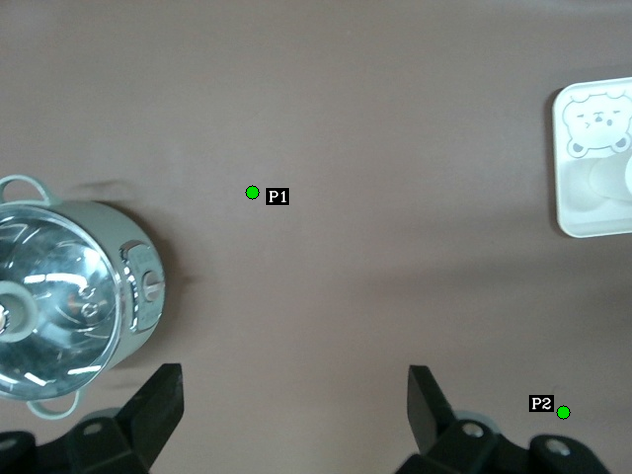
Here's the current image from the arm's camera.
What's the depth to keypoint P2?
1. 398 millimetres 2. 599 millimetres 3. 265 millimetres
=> 2
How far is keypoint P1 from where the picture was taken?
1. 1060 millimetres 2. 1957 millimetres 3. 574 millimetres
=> 3
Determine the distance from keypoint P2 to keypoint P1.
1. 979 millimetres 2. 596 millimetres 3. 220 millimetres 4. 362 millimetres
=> 2
